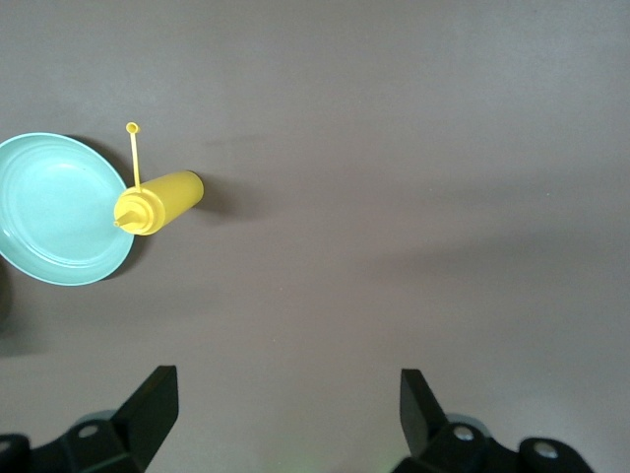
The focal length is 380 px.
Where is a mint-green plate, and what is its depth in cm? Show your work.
Position in the image: (60, 189)
Edges: (66, 137), (66, 285)
Apparent span = 285 − 137 = 148 px
Real span ≈ 19.5 cm
Distance from the camera = focal length × real span / apparent span = 380 × 19.5 / 148 = 50.1 cm
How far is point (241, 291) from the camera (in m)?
0.539
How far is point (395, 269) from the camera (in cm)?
53.0
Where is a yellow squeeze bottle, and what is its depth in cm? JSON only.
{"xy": [150, 204], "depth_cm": 35.4}
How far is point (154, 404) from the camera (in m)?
0.128
